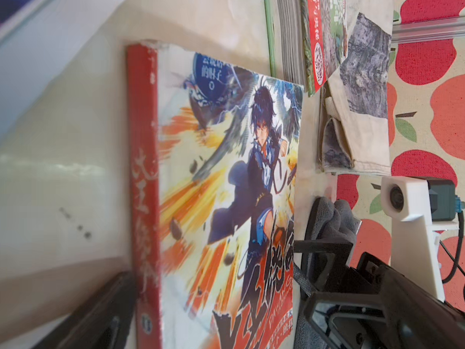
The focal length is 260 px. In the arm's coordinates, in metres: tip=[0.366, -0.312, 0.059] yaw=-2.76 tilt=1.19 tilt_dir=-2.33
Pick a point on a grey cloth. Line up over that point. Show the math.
Grey cloth: pixel (332, 220)
Spot straight below the gripper: (196, 264)
Offset right in the picture: about 0.306 m
Offset up in the picture: about -0.088 m (measured parallel to the ground, though from here the point appears above the landing spot)
Picture right, in the arm's axes = (cos(yaw), sin(yaw)) = (cos(-2.76), sin(-2.76)) = (-0.928, -0.372)
Picture up, in the arm's axes = (-sin(yaw), cos(yaw)) = (0.372, -0.928)
Move = offset right * picture right + offset up * picture up = 0.306 * (-0.928, -0.372) + (-0.088) * (0.372, -0.928) = (-0.317, -0.032) m
Goal = tip + move = (0.366, -0.312) + (-0.317, -0.032) = (0.049, -0.344) m
Distance to move = sqrt((-0.317)^2 + (-0.032)^2) = 0.319 m
Already lined up (within 0.02 m)? 0.319 >= 0.02, so no
